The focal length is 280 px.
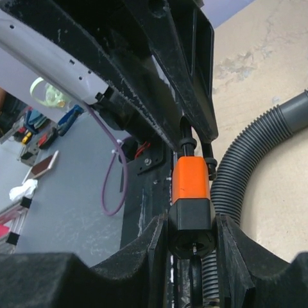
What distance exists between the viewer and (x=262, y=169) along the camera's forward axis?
372mm

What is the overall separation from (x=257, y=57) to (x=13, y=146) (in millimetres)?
2945

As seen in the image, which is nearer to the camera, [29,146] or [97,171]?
[97,171]

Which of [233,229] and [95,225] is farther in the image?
[95,225]

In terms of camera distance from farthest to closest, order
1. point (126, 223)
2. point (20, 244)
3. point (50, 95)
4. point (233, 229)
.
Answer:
point (50, 95) → point (20, 244) → point (126, 223) → point (233, 229)

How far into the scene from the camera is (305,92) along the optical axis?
333mm

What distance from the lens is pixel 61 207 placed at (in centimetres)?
72.1

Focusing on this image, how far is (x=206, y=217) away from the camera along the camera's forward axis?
0.122m

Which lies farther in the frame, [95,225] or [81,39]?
[95,225]

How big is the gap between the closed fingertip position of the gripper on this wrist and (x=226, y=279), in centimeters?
5.5

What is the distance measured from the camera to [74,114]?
3.210ft

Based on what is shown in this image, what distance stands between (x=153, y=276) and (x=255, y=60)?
0.518 m

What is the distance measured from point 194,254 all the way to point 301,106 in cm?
28.7

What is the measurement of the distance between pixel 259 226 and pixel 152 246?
0.280m

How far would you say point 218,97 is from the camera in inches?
20.77

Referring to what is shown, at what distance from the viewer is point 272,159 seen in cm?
36.9

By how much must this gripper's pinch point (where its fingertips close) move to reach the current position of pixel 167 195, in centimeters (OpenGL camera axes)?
(0.3, -3.3, -33.6)

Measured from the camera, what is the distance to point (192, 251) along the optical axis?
0.125 metres

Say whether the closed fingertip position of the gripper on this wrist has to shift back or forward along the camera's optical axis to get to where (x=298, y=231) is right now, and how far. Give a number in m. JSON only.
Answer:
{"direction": "forward", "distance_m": 0.151}

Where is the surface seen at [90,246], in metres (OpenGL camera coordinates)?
(-0.118, -0.175, -0.551)

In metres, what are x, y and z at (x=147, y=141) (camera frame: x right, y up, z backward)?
(-0.010, 0.026, -0.586)

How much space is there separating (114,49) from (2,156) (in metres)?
3.134

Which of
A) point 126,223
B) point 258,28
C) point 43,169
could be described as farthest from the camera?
point 43,169

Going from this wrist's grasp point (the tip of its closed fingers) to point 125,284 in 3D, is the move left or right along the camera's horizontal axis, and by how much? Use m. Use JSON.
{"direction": "left", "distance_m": 0.026}

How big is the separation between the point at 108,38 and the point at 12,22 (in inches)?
13.46

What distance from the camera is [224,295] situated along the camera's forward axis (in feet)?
0.308

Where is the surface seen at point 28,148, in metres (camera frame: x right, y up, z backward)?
(-0.563, 0.024, -1.373)
